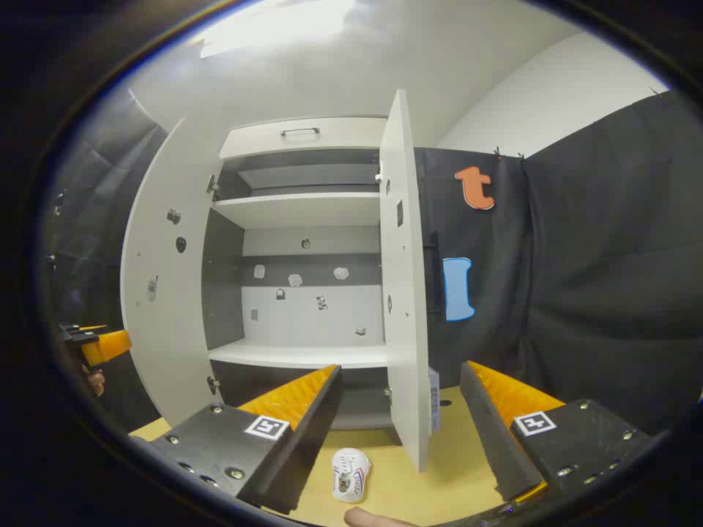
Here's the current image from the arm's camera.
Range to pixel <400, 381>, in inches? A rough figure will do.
14in
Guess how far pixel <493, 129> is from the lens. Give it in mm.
1410mm
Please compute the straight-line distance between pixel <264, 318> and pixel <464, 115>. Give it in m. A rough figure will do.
2.87m
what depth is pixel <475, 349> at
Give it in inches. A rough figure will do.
35in
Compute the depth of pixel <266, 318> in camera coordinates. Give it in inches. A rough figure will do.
31in
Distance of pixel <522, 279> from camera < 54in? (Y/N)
Y
